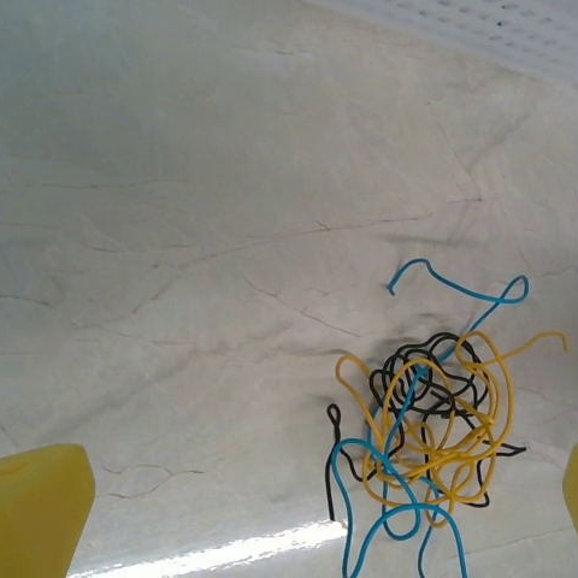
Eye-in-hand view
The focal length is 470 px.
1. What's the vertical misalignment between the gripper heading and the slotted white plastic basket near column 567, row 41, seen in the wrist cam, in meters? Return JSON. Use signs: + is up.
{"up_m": 0.081}
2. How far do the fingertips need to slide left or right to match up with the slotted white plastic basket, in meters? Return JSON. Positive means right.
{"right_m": 0.110}
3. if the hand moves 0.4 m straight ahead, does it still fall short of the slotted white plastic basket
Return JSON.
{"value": false}
